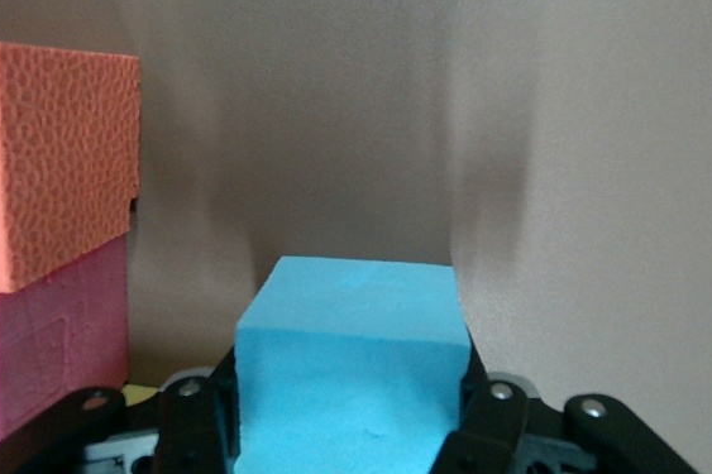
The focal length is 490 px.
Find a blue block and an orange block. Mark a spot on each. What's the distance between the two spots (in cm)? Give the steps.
Blue block: at (353, 348), depth ≈ 11.9 cm
Orange block: at (58, 108), depth ≈ 12.7 cm
Offset across the image ≈ 9.8 cm
Depth offset = 12.7 - 11.9 = 0.8 cm
Total distance = √(offset across the image² + depth offset²) = √(9.8² + 0.8²) = 9.8 cm
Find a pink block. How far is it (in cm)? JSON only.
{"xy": [55, 334], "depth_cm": 14.0}
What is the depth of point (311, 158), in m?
0.168
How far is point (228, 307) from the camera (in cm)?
17.8
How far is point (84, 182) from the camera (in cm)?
14.1
